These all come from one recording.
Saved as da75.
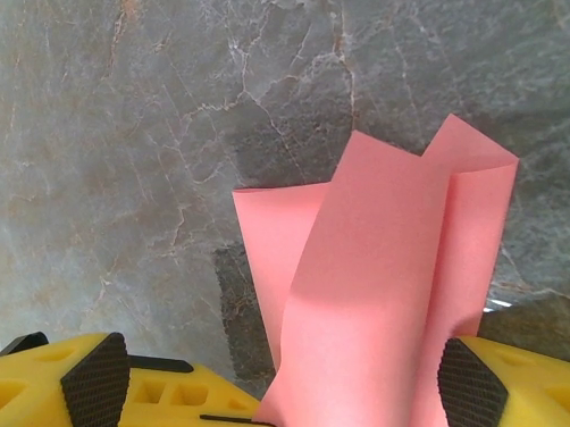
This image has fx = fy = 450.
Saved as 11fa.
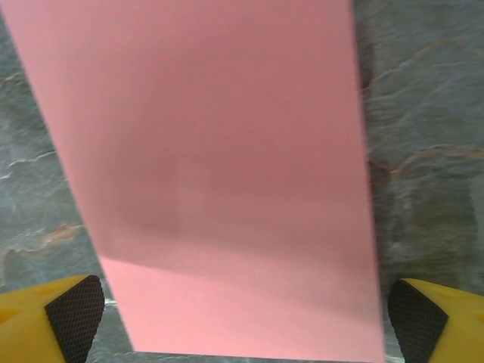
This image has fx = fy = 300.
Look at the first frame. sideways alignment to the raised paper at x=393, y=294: Right 2 cm
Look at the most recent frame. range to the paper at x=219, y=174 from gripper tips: 4 cm
